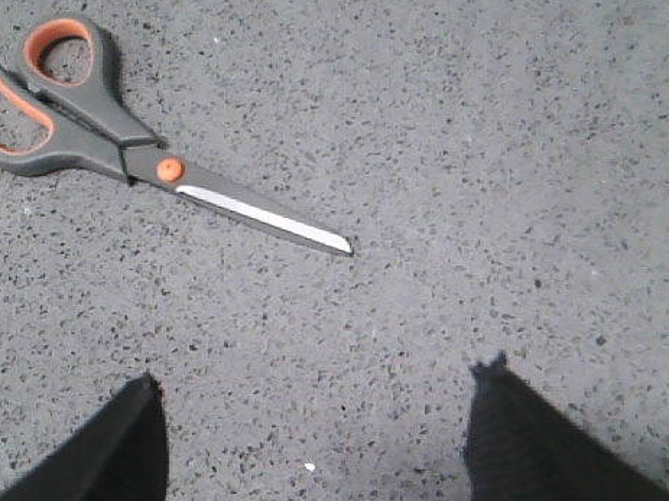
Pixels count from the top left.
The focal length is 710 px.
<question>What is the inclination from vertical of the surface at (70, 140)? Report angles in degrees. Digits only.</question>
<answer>86</answer>
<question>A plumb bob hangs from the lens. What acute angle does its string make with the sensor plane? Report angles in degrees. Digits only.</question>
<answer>61</answer>
